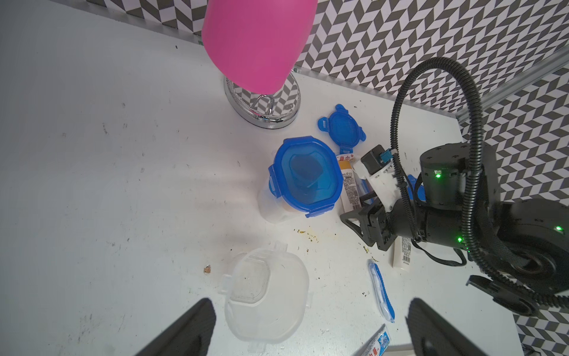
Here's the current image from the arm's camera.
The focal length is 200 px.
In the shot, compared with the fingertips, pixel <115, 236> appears higher.
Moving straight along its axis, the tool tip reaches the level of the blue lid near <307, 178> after 15.2 centimeters.
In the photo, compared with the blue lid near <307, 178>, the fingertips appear lower.
